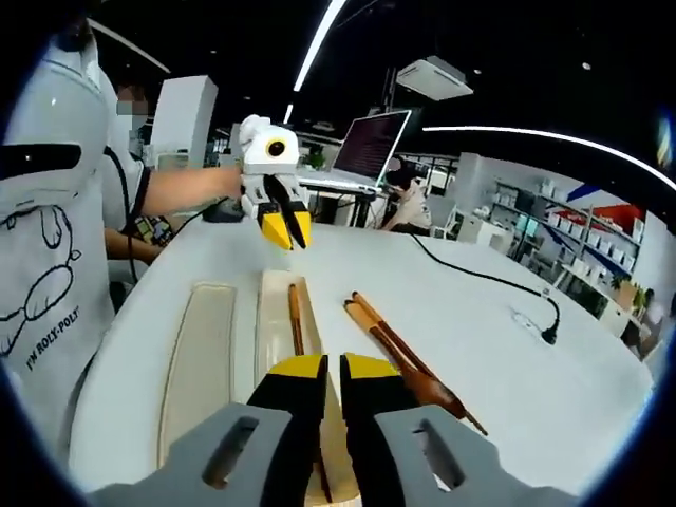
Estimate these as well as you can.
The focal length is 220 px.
Is the surface at <252, 257> nearer than 0.7 feet to the camera or not? (yes/no) -> no
Is the surface at <421, 154> nearer than 10 feet to the camera or not? (yes/no) -> no
Is the surface at <173, 326> nearer than 1 foot to the camera or not? (yes/no) -> yes
Is the surface at <152, 174> nearer than 0.4 feet to the camera or not? (yes/no) -> no
